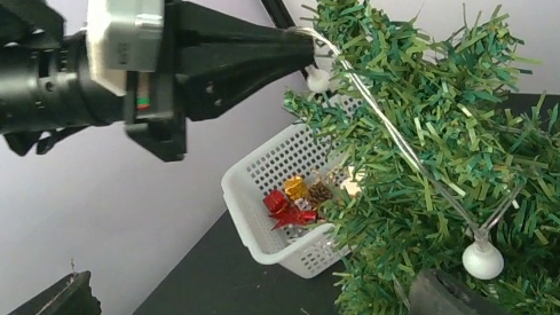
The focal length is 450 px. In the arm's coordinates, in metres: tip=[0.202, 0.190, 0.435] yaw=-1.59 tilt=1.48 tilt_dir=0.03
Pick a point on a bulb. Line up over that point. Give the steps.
Bulb: pixel (484, 270)
Going straight down, the gripper lands: below the image
Error right in the image ≈ 0.052 m
Error up in the image ≈ 0.062 m
Image right, in the arm's axes = (cos(yaw), sin(yaw)) = (cos(-1.59), sin(-1.59)) = (-0.019, -1.000)
Image up, in the arm's axes = (-sin(yaw), cos(yaw)) = (1.000, -0.019)
Move = error right · image right + error up · image up = 0.052 · (-0.019, -1.000) + 0.062 · (1.000, -0.019) = (0.061, -0.053) m
Goal = tip + move = (0.202, 0.190) + (0.061, -0.053) = (0.263, 0.137) m
Length of the move = √(0.061² + (-0.053)²) = 0.081 m
Lined up to begin with (within 0.02 m)? 0.081 ≥ 0.02, so no
